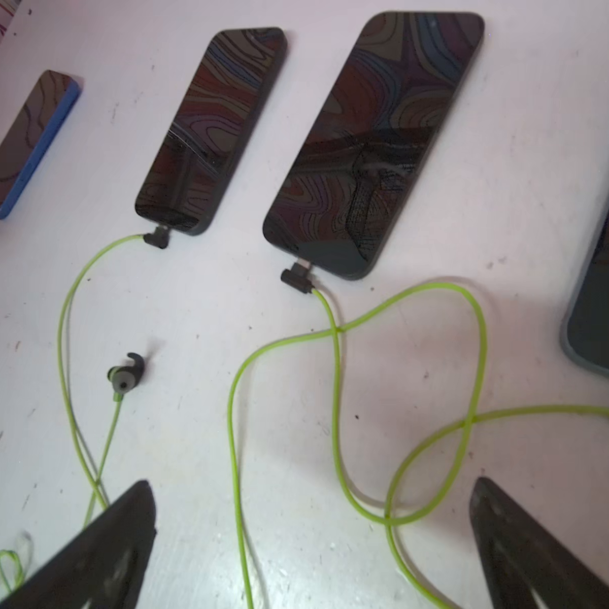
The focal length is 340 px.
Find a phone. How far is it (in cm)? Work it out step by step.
Location: (194, 166)
Edge pixels: (166, 225), (258, 28)
Span in the image = √((258 - 166)² + (225 - 28)²) = 217 px
Physical span ≈ 15.2 cm
Distance = focal length · physical span / span in the image = 340 · 15.2 / 217 = 23.8 cm
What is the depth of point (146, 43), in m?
0.321
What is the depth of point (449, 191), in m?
0.172
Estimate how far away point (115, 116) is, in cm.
30.7
